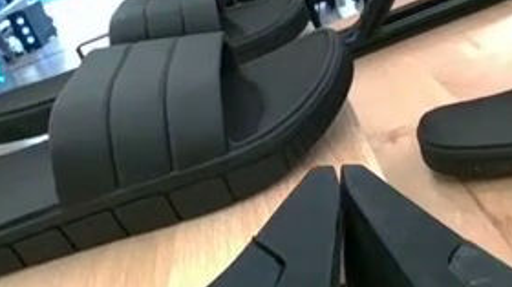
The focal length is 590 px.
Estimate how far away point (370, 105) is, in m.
0.620
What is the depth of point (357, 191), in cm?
9.2
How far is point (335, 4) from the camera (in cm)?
107.0
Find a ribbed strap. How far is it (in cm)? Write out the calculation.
Location: (136, 121)
Edges: (51, 132), (222, 105)
Size in pixels = sqrt((222 - 51)^2 + (132 - 105)^2) = 173 px
Actual size: about 7.0 cm
Depth = focal length * actual size / size in pixels = 590 * 7.0 / 173 = 23.9 cm
